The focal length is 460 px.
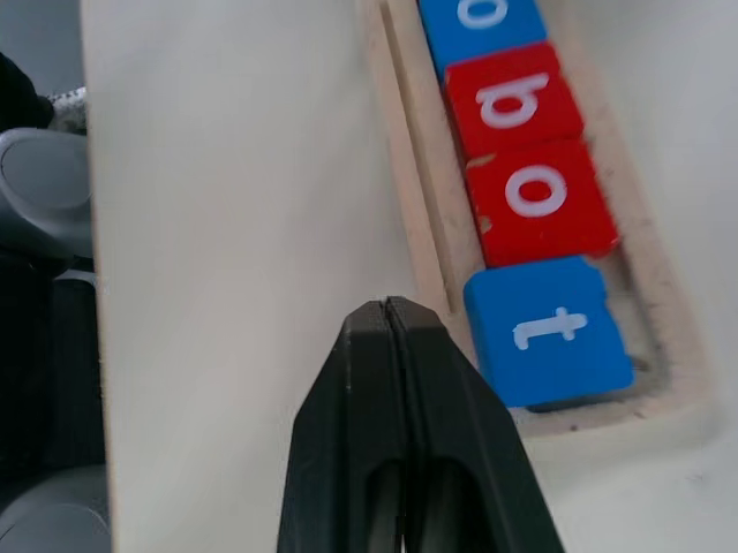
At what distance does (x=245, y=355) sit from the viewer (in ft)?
0.46

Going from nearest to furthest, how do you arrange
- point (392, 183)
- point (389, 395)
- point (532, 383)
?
1. point (389, 395)
2. point (532, 383)
3. point (392, 183)

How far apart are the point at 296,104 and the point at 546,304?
10.8 centimetres

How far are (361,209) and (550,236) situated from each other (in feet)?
0.19

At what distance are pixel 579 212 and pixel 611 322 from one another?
2.8cm

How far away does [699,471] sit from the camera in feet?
0.34

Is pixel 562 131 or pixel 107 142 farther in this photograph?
pixel 107 142

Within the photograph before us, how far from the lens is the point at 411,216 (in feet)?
0.43

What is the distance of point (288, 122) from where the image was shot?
0.518 feet

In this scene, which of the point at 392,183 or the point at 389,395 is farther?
the point at 392,183

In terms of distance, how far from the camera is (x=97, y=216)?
168 mm

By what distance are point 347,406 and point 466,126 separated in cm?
8.9

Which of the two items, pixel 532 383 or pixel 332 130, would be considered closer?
pixel 532 383

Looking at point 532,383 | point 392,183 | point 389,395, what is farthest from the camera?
point 392,183

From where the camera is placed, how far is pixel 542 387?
0.10 m

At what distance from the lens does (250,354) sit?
0.456 ft

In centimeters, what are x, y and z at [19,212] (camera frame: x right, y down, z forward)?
(-23.3, -4.3, 30.5)

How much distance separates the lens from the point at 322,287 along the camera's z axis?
13.9cm

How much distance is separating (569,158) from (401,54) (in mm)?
64

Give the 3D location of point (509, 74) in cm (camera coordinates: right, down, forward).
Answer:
(4.0, -5.6, 12.5)

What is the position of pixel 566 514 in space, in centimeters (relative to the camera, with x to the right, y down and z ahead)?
(4.8, 5.6, 10.5)

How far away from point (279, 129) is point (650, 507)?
0.15 meters

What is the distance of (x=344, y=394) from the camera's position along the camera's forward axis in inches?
2.56
